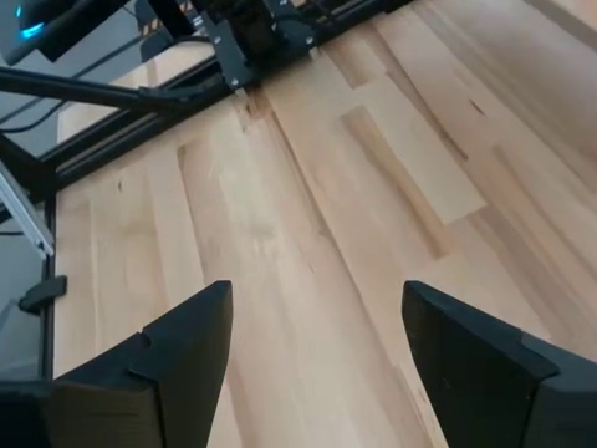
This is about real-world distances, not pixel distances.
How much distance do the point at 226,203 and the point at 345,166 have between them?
0.137 meters

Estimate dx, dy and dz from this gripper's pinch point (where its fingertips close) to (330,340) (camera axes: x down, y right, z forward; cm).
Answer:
(8.0, 2.0, 23.7)

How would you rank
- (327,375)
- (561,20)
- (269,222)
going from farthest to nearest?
(269,222) → (327,375) → (561,20)

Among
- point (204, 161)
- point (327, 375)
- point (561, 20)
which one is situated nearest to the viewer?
point (561, 20)

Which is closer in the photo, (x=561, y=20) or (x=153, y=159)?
(x=561, y=20)

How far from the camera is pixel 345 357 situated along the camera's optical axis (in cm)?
33.5

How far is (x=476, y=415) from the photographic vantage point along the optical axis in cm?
7.5

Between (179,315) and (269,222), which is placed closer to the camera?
(179,315)

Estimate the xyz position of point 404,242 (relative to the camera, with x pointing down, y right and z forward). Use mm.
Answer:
(16, 94, 366)

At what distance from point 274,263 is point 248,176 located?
11.9cm

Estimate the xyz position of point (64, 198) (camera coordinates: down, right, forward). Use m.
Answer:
(-0.036, -0.332, 0.561)

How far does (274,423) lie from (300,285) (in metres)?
0.119

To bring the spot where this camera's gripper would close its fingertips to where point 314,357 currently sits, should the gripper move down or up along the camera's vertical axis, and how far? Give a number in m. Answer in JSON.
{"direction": "down", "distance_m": 0.094}

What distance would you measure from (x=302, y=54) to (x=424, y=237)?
0.292 m

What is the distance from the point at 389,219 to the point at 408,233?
2.3 cm

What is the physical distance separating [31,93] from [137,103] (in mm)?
117

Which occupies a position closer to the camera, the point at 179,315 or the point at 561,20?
the point at 179,315

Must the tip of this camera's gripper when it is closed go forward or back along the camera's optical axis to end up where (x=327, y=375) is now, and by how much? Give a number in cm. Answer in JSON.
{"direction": "forward", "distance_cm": 22.4}

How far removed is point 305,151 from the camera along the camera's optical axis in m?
0.455

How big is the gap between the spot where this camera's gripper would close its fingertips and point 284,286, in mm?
279

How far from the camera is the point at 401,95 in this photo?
449mm

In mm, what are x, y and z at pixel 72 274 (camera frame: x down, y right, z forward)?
(62, -276, 484)

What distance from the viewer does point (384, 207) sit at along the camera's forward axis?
0.390 meters

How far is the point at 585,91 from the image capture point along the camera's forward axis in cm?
37.9

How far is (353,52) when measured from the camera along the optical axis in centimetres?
50.5

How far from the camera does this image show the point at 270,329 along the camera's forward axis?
368 millimetres

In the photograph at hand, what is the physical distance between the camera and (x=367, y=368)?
0.326 m
